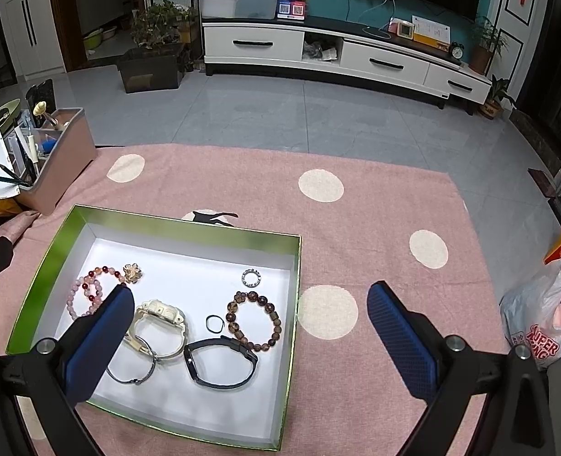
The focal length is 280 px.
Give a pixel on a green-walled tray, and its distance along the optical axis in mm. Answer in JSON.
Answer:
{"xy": [184, 227], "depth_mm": 284}

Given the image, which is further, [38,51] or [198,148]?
[38,51]

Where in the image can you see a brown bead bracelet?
(255, 322)

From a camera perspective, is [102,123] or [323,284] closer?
[323,284]

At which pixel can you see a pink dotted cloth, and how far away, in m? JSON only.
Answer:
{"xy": [370, 200], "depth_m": 0.424}

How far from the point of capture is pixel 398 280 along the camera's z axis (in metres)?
0.344

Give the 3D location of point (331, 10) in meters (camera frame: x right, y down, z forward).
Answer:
(0.383, -1.423, 1.432)

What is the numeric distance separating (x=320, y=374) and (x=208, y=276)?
6.71 inches

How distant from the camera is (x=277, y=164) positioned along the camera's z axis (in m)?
0.449

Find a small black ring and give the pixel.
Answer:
(213,322)

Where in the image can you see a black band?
[220, 361]

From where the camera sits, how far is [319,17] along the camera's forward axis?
144.6 cm

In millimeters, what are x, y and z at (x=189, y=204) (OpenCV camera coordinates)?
(-131, -33, 387)

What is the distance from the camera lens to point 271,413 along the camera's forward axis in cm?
23.6

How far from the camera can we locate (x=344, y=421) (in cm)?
23.7

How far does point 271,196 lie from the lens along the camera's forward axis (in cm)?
40.8

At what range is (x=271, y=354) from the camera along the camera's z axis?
27.4cm

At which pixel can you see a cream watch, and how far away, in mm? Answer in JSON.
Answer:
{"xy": [159, 324], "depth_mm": 277}

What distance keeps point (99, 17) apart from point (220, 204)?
3248 millimetres

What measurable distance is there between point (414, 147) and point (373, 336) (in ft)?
4.287

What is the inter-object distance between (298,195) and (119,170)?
0.301 meters

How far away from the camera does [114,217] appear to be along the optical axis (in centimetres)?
28.4

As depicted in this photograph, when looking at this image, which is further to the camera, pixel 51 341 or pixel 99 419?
pixel 99 419
